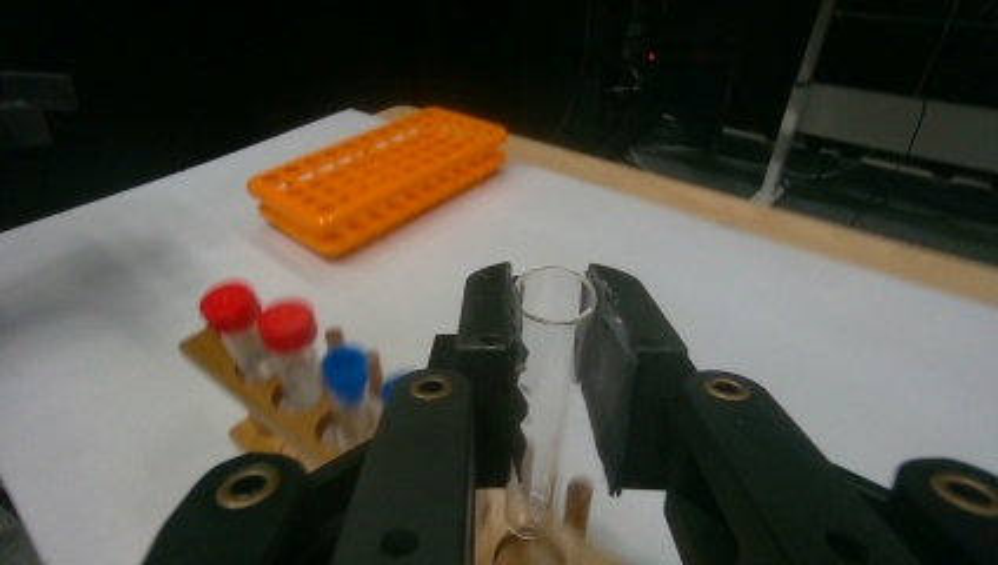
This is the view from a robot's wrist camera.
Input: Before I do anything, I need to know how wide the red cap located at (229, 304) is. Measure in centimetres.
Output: Approx. 2.1 cm
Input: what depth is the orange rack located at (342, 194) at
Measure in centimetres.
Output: Approx. 44.4 cm
